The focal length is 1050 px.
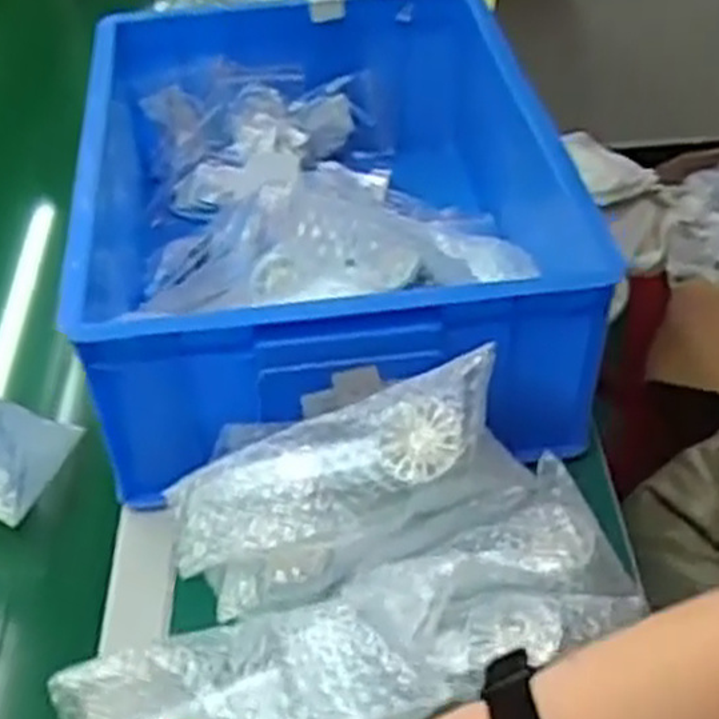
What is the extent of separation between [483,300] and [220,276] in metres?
0.27

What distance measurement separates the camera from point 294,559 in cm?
59.4

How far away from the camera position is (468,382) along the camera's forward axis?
597 millimetres

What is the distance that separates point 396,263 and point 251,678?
0.27 metres

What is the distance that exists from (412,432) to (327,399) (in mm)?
103

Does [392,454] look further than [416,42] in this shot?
No

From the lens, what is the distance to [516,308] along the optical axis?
2.083 ft

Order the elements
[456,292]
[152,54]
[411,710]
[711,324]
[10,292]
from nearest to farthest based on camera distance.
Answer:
[411,710], [456,292], [152,54], [711,324], [10,292]

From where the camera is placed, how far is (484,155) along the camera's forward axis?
1047mm

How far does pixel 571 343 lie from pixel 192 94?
1.570 ft

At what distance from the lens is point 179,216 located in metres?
0.99

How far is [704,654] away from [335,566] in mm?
256

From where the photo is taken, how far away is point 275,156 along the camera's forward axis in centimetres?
100.1

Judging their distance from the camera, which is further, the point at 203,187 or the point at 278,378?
the point at 203,187

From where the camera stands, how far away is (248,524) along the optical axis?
59.5 centimetres

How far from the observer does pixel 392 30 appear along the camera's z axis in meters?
0.96

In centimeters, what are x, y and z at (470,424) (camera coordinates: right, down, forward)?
(6.2, 3.7, 59.0)

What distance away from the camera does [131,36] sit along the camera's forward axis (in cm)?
93.0

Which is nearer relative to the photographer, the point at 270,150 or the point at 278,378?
the point at 278,378

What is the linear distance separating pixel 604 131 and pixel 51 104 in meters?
1.69

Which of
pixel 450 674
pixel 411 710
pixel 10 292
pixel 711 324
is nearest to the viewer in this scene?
pixel 411 710

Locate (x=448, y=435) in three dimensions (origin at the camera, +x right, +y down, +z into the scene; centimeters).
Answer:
(5.0, 4.3, 59.3)

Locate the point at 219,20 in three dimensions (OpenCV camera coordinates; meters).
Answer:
(-0.125, -0.302, 0.943)
